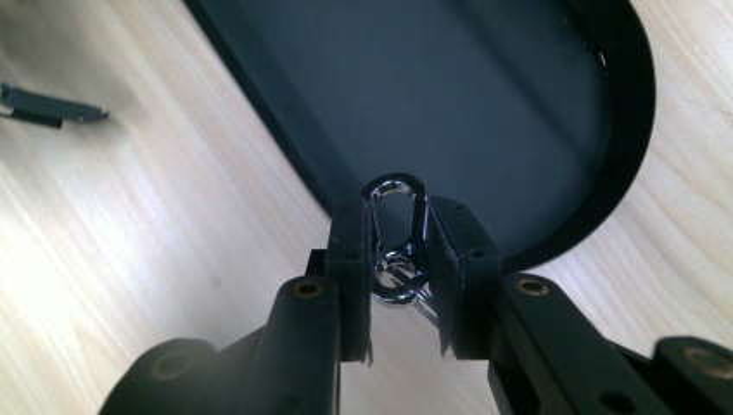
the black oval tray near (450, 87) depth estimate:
187 millimeters
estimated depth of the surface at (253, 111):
198 millimeters
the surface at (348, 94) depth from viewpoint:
191 millimeters
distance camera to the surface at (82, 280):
203 millimeters
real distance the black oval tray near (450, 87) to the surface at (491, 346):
142 millimeters
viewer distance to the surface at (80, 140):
205 millimeters
